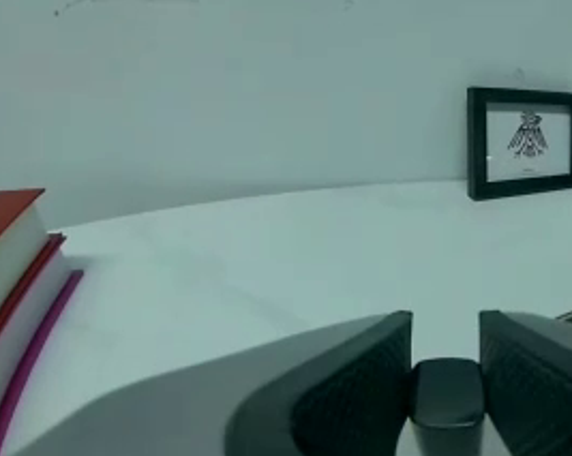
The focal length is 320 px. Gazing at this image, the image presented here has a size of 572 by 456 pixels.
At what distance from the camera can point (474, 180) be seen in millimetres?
272

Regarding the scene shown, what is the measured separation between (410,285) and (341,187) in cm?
14.6

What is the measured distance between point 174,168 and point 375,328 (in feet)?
0.905

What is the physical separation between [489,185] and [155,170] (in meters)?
0.329

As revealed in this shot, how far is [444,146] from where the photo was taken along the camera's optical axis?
0.295m

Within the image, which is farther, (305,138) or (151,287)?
(305,138)

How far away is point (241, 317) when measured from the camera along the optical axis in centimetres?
21.4

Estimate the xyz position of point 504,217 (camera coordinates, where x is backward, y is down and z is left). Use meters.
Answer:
(-0.252, -0.003, -0.196)

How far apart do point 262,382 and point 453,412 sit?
0.216 ft

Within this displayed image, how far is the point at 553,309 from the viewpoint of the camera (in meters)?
0.163

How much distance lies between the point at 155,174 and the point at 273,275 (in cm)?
17.1

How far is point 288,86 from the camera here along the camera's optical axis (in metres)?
0.277

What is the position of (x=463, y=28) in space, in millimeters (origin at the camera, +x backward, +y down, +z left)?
(-227, -183, -149)

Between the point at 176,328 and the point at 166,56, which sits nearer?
the point at 176,328

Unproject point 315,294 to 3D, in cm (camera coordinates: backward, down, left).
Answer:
(-22.0, 4.3, -1.8)

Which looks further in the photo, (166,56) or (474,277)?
(166,56)

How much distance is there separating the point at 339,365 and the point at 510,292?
0.548 ft

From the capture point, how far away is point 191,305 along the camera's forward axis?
0.228m

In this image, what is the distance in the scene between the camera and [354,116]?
287 mm

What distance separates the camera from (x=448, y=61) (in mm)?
246

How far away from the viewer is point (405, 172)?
12.41 inches
